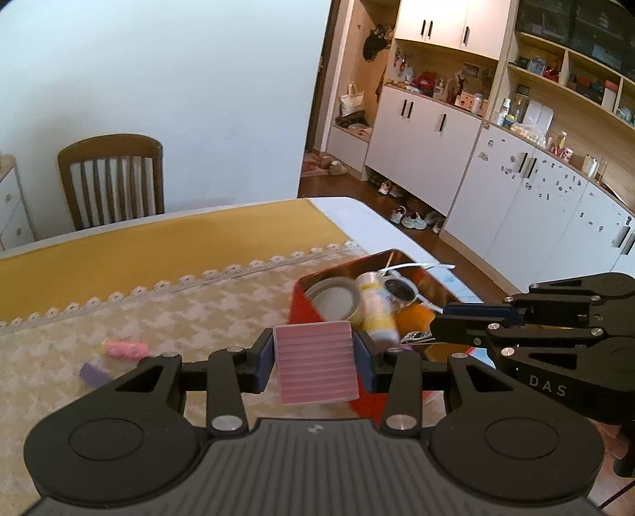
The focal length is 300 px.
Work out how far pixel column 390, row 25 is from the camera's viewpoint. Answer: 214.6 cm
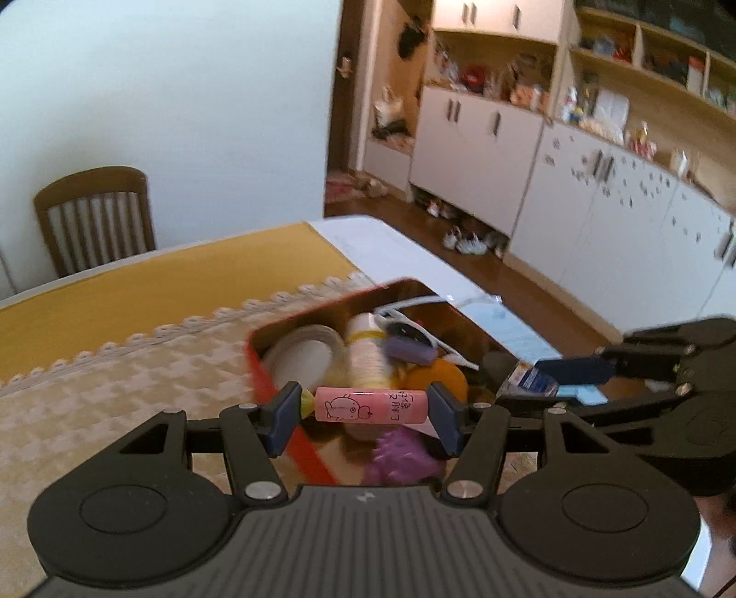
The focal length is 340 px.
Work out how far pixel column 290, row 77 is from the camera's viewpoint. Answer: 96.7 cm
